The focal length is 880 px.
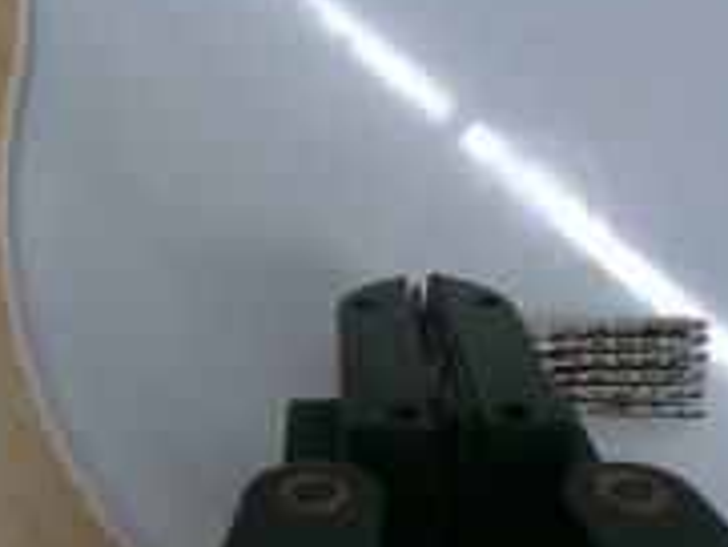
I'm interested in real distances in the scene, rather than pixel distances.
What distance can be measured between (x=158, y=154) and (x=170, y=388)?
3.7cm

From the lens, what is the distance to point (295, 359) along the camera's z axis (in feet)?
0.453

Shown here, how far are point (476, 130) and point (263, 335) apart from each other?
1.84 inches

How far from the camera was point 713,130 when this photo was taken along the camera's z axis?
13.7cm

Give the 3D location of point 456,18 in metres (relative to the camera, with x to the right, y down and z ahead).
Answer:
(0.014, -0.040, 0.140)

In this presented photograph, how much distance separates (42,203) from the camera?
13.8 centimetres

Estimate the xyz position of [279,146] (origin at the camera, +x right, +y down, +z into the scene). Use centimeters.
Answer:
(-1.4, -2.0, 14.0)

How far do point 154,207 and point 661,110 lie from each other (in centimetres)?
8.1

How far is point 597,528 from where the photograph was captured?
0.066 meters

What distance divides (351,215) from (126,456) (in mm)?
52

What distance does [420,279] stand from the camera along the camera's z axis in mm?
139

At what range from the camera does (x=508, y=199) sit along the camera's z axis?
0.139 meters

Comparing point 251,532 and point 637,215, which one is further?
point 637,215

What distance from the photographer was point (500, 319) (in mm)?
98

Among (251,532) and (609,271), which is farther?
(609,271)

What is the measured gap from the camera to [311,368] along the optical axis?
13.8cm

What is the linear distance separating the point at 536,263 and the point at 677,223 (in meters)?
0.023

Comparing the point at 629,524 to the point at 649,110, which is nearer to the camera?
the point at 629,524

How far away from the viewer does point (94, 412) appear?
13.6cm

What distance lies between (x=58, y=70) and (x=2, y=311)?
0.043 metres

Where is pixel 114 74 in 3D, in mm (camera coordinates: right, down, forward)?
(-40, -32, 139)
